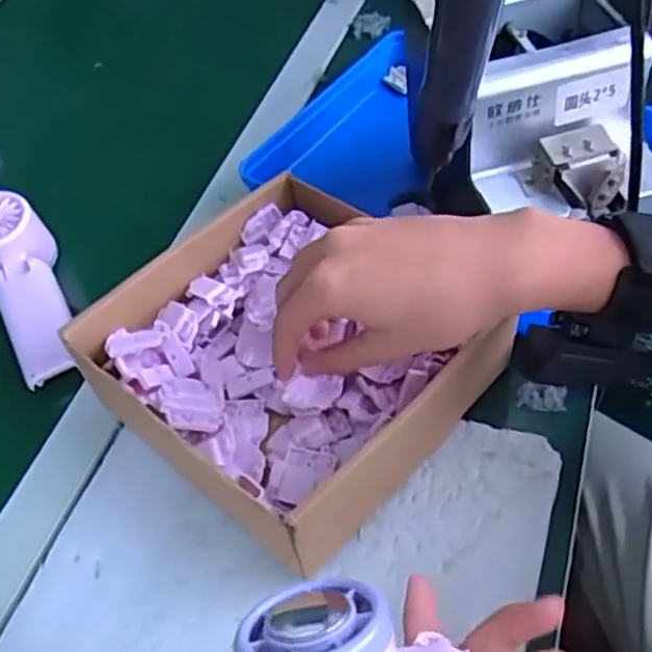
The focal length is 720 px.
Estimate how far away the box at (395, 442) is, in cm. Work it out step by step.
Endpoints: (144, 265), (399, 489)
Actual size ≈ 21.0 cm
Size in the image = √((399 - 144)² + (489 - 265)²) = 339 px
Distance = focal length × actual size / size in the image = 720 × 21.0 / 339 = 44.6 cm
